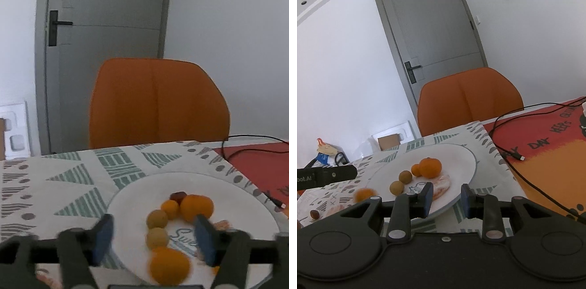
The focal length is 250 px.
Prompt: Give me the range from the camera to the plate at (240,202). (Unit: cm) Roughly is fine. Reply in plain English.
Response: From the look of it, the plate at (240,202) is 31 cm from the camera.

Prompt: Can you tell how far the spot at (5,129) is from the camera in cm? Roughly is fine. Reply in plain English.
Response: Looking through the camera, the spot at (5,129) is about 145 cm away.

Prompt: In three-dimensional space, how far apart are the spot at (211,165) and the plate at (240,202) in cm? Roughly is fine. Reply in plain English.
Response: A straight line from the spot at (211,165) to the plate at (240,202) would be 14 cm long.

Prompt: need distance the spot at (176,99) to the spot at (5,129)
(Unit: cm) Roughly is fine. Reply in plain English.
Response: Measured point to point, the spot at (176,99) and the spot at (5,129) are 122 cm apart.

Prompt: Which is the closer of the two, the spot at (92,18) or the spot at (176,102)? Reply in plain English.
Response: Of the spot at (92,18) and the spot at (176,102), the lower depth value goes to the spot at (176,102).

Prompt: Estimate how far from the lens the spot at (49,50) is. (Unit: cm) Roughly is fine. Reply in plain English.
Response: From the viewpoint of this photo, the spot at (49,50) is 140 cm away.

